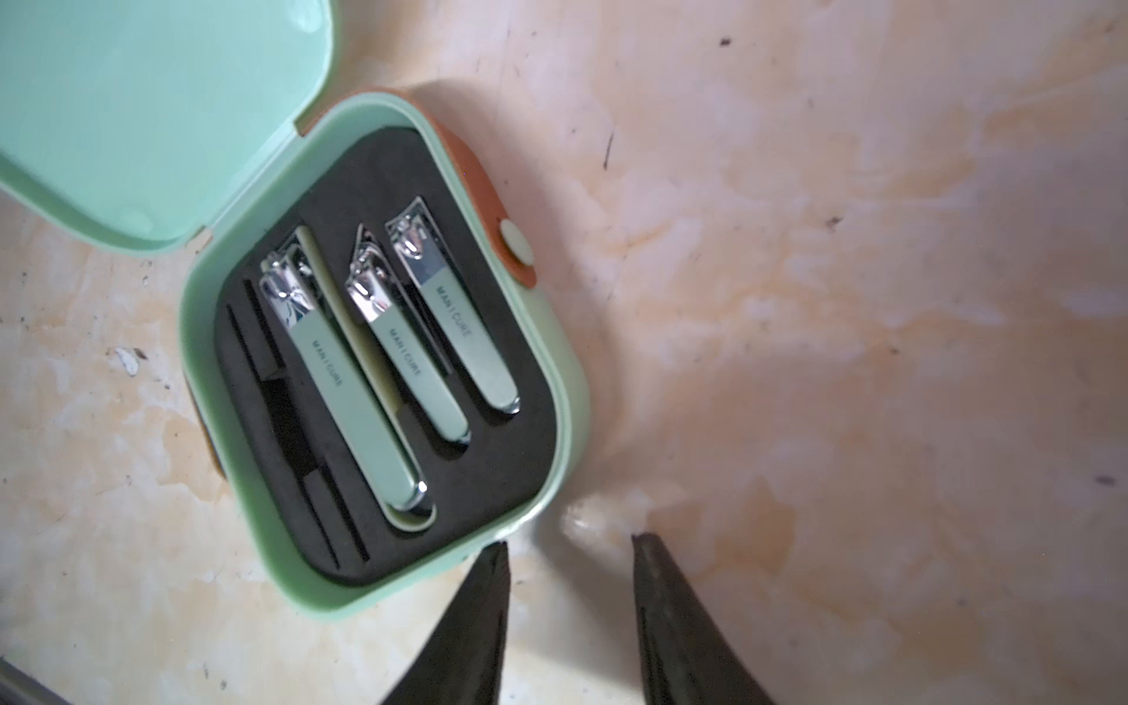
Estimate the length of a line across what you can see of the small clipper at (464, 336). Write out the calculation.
True size ≈ 5.5 cm
Opposite edges: (402, 212), (501, 411)
Size in the image = √((501 − 402)² + (411 − 212)²) = 222 px
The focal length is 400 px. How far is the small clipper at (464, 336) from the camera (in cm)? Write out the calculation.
Depth = focal length × true size / size in the image = 400 × 5.5 / 222 = 9.9 cm
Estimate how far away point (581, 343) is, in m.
0.104
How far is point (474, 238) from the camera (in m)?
0.099
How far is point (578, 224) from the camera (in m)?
0.103
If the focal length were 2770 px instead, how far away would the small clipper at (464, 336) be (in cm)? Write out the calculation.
Depth = focal length × true size / size in the image = 2770 × 5.5 / 222 = 68.6 cm
